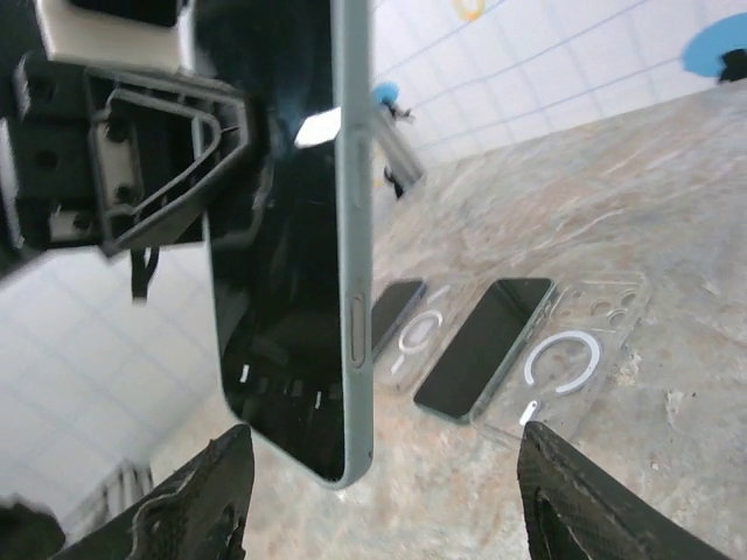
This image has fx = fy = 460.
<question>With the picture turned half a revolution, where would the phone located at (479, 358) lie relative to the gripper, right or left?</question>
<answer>Left.</answer>
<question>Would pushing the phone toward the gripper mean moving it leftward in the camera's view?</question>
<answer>Yes.</answer>
